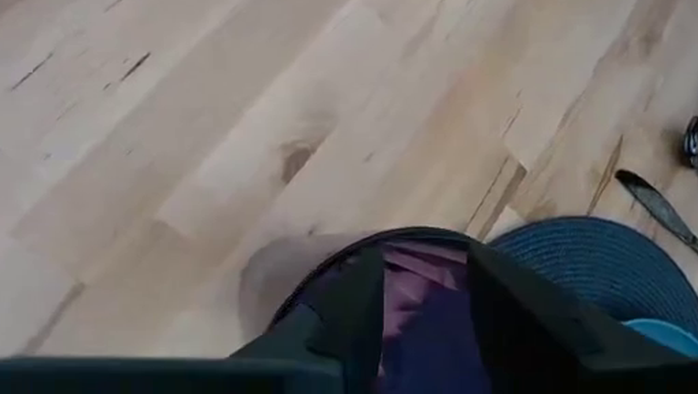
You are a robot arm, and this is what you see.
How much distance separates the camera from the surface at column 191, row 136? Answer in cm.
The distance from the camera to the surface at column 191, row 136 is 24.9 cm.

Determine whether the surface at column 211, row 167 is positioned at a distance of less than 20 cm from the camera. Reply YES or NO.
NO.

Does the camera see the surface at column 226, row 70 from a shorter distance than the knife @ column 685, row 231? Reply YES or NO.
YES.

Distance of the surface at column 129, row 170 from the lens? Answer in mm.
The surface at column 129, row 170 has a depth from the camera of 239 mm.

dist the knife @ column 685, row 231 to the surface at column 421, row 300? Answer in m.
The direct distance between the knife @ column 685, row 231 and the surface at column 421, row 300 works out to 0.278 m.

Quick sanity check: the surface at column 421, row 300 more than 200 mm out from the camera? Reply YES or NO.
YES.

